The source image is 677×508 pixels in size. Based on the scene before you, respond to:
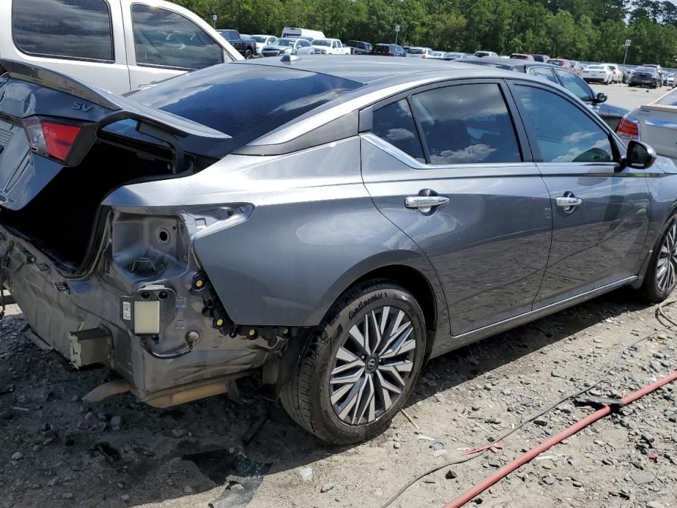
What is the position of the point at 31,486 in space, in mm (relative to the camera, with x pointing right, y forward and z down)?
(-1285, 3077, 972)

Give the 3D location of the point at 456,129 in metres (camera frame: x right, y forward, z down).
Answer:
(0.61, 3.79, -0.64)

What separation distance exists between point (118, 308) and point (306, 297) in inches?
28.7

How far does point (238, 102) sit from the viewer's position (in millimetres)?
3533

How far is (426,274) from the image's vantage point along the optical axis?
11.5 ft

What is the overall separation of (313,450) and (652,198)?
3.14 m

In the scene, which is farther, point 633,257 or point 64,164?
point 633,257

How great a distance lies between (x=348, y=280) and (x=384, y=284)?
0.95 feet

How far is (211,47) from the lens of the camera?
7508 millimetres

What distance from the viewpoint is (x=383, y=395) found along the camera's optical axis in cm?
352

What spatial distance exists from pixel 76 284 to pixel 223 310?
651 mm

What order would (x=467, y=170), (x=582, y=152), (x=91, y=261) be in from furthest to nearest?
(x=582, y=152) > (x=467, y=170) > (x=91, y=261)

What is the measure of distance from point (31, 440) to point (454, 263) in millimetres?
2162

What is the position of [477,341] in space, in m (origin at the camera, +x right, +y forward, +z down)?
(0.84, 4.45, 0.53)

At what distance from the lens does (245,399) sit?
12.7 ft

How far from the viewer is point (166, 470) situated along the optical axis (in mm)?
3267

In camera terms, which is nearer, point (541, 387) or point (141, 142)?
point (141, 142)

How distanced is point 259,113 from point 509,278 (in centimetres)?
165

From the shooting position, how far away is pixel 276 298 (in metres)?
2.89

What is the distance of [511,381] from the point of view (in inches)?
172

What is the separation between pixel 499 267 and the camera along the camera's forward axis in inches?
154

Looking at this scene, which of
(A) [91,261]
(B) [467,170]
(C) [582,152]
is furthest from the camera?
(C) [582,152]

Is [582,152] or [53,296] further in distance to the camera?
[582,152]
